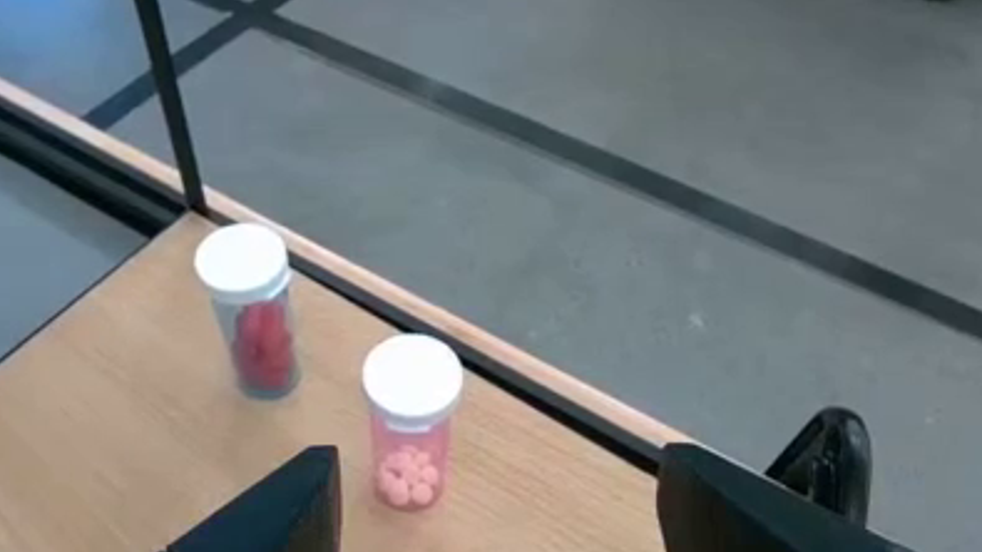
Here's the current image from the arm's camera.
Operator: How far does the red-bodied bottle at (249, 314) sit from the gripper fingertips in centimetres? Leave out the unit.
Robot: 14.6
Operator: Measure the sideways offset of the pink-bodied bottle at (408, 416) from the jaws. Report lengths in centimetres. Leave out the unit. Count right as positive.
Robot: -1.9
Operator: By how much should the gripper move forward to bring its tips level with the pink-bodied bottle at (408, 416) in centimetres? Leave out the unit.
Robot: 9.0
